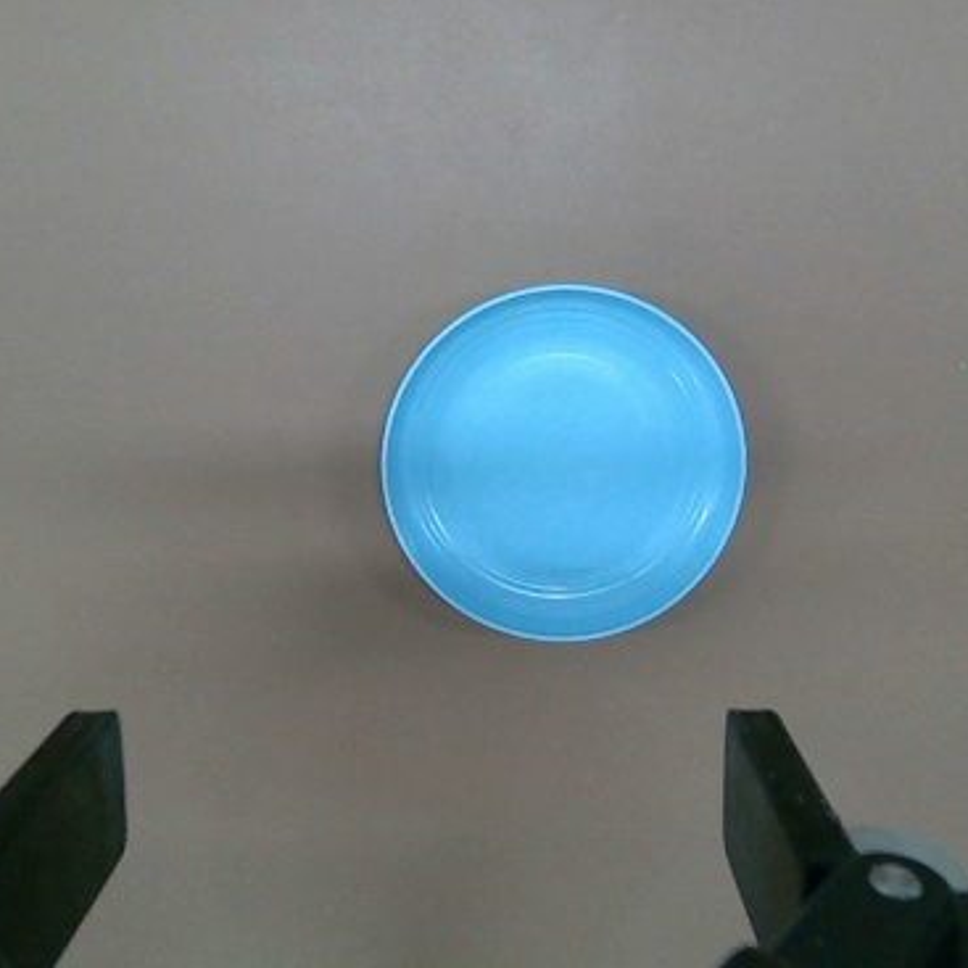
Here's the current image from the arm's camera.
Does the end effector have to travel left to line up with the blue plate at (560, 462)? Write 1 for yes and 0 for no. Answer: 0
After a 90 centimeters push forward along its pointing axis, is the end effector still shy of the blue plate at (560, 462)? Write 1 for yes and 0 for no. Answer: 0
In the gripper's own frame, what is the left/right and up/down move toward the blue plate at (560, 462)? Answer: 4.8 centimeters right; 3.8 centimeters down
